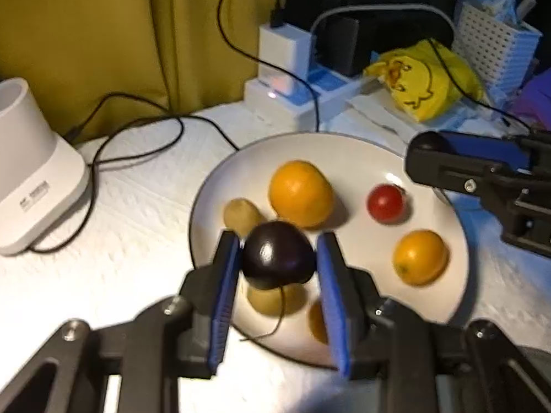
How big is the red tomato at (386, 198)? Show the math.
Real size ≈ 2.7 cm
Opposite edges: (386, 184), (386, 223)
Size in pixels = 223 - 184 = 39 px
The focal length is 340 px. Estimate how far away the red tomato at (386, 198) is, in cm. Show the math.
Distance from the camera = focal length * real size / size in pixels = 340 * 2.7 / 39 = 23.5 cm
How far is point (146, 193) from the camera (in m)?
0.24
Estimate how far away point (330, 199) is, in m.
0.20
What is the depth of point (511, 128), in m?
0.33
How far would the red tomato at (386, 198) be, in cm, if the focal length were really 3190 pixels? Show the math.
Distance from the camera = focal length * real size / size in pixels = 3190 * 2.7 / 39 = 220.8 cm
